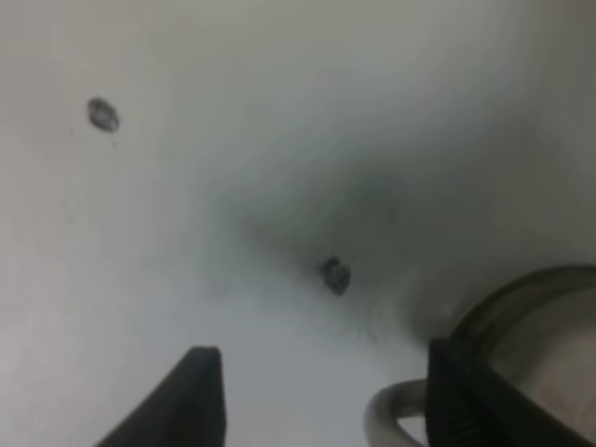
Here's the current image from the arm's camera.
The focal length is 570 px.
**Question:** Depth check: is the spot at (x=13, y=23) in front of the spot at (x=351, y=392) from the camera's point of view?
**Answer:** Yes.

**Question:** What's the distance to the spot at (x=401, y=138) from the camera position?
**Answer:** 7.1 inches.

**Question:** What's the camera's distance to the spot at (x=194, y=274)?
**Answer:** 7.1 inches.

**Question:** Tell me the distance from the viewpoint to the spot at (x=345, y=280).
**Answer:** 7.3 inches.

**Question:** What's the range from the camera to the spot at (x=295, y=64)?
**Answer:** 7.0 inches.

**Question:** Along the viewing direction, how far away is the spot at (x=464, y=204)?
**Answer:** 7.3 inches.

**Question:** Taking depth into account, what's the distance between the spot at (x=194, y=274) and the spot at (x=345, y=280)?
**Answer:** 1.9 inches.

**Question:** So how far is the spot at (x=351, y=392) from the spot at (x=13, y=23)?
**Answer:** 6.1 inches.

